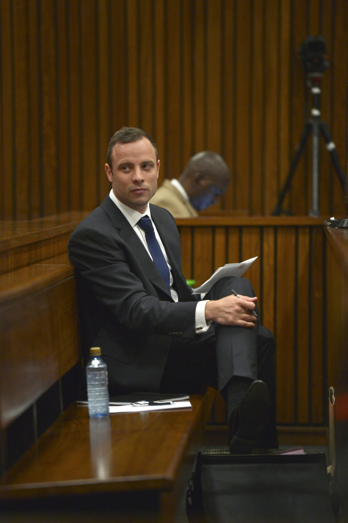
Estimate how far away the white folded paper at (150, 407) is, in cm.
998.4
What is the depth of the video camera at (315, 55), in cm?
1274.8
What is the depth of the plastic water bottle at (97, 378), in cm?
993.4
